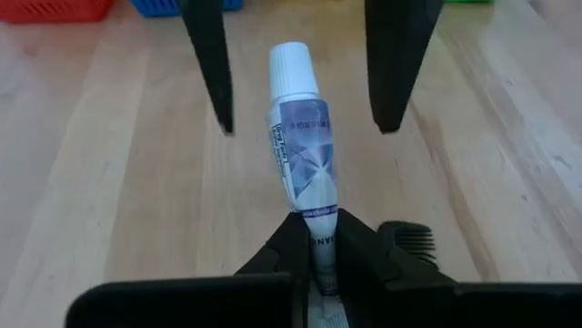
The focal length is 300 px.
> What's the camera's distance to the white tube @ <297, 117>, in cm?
9.3 centimetres
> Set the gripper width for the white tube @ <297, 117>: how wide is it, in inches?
0.7 inches
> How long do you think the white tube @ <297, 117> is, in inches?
3.3 inches
